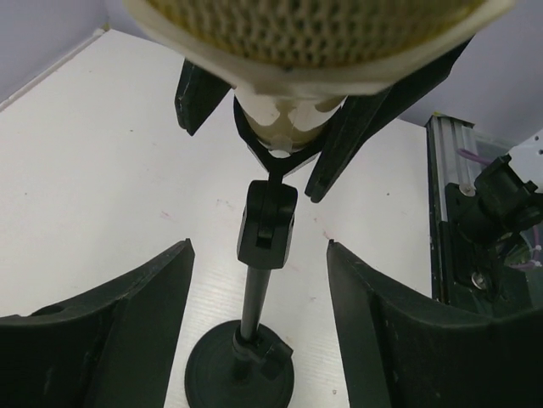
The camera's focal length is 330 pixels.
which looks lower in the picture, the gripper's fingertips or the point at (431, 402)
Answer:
the point at (431, 402)
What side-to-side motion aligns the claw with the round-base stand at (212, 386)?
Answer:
0.057m left
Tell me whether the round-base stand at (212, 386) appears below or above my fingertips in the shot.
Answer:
below
